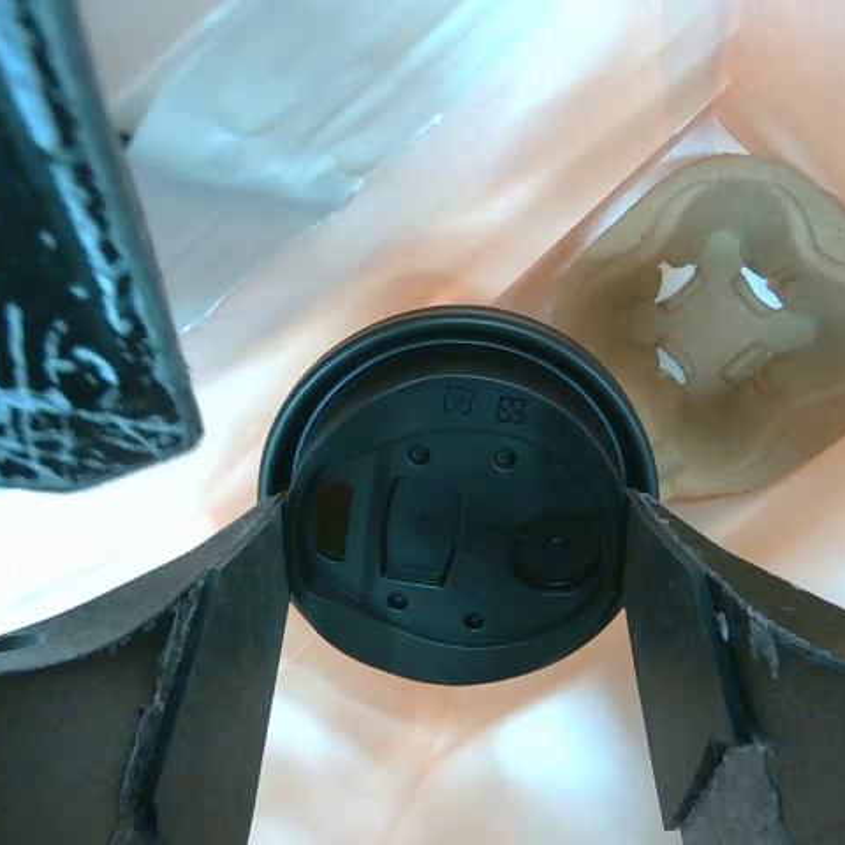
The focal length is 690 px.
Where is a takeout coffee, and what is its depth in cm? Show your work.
Pixel: (455, 462)
Edges: (405, 315), (519, 674)
Span in the image = √((519 − 405)² + (674 − 315)²) = 377 px
Actual span ≈ 8.1 cm
Depth = focal length × actual span ÷ span in the image = 690 × 8.1 ÷ 377 = 14.8 cm
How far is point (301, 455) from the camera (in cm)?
13.9
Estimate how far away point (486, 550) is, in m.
0.142
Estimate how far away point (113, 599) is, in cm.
9.0
